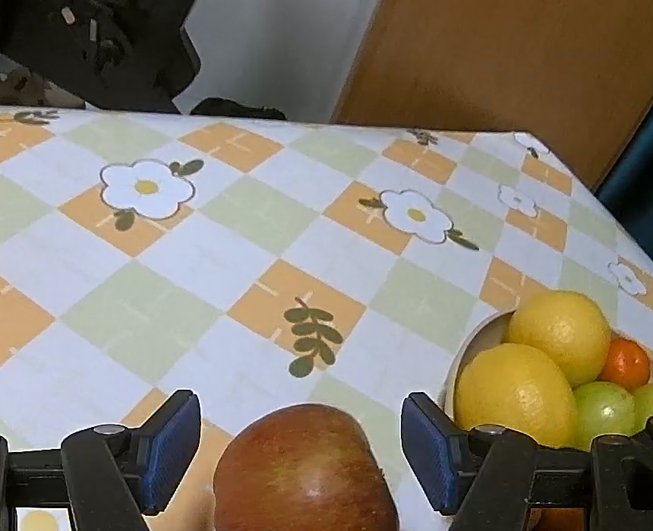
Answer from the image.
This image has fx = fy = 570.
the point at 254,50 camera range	113.1 centimeters
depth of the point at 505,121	57.1 centimeters
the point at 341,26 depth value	109.3 centimeters
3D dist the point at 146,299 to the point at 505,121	45.2 centimeters
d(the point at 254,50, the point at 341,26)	18.9 centimeters
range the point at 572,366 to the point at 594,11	40.0 centimeters
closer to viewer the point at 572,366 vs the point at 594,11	the point at 572,366
